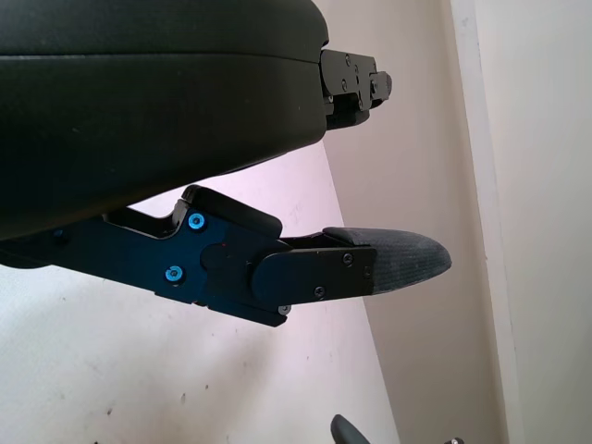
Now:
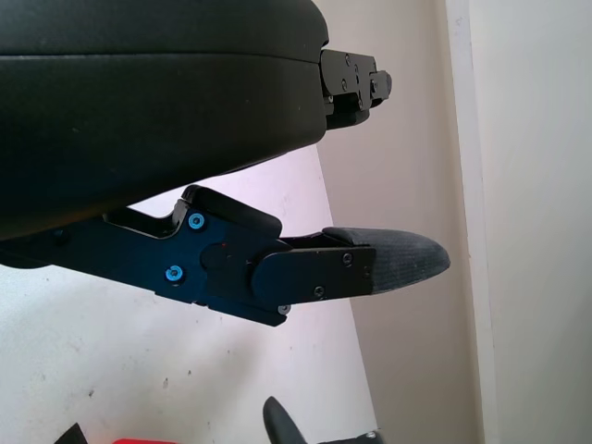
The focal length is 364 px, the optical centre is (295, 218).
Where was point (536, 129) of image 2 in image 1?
[550, 127]
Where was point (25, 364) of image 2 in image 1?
[44, 385]
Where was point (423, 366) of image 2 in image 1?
[442, 372]
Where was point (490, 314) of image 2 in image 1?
[510, 317]
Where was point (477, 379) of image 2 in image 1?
[499, 384]
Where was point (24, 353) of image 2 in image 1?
[43, 373]
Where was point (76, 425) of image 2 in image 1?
[96, 443]
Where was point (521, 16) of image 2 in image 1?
[529, 13]
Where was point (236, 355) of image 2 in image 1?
[252, 367]
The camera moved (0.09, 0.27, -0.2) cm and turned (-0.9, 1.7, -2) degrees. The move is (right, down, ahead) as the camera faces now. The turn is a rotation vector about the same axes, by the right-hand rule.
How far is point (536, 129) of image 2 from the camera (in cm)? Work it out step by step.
Same point in image 1: (550, 127)
Lens distortion: small
With the camera's turn undone = (550, 127) rotated by (0.9, -1.7, 2) degrees = (538, 131)
Disparity in x = 538 - 536 = 2 px, too small to triangulate
Depth by eye ≈ 51.7 cm
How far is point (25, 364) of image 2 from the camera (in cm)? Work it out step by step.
Same point in image 1: (44, 385)
Lens distortion: small
With the camera's turn undone = (44, 385) rotated by (0.9, -1.7, 2) degrees = (24, 372)
Disparity in y = 372 - 364 = 8 px, too small to triangulate
Depth by eye ≈ 16.5 cm
